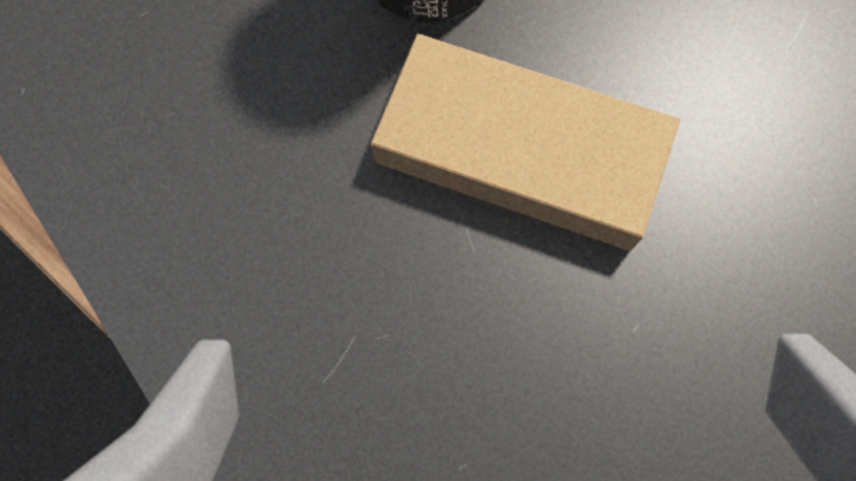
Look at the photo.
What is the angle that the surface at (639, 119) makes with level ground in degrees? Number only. 0
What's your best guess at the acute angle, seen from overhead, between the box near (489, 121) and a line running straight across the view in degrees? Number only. 21
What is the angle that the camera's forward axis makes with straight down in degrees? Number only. 15
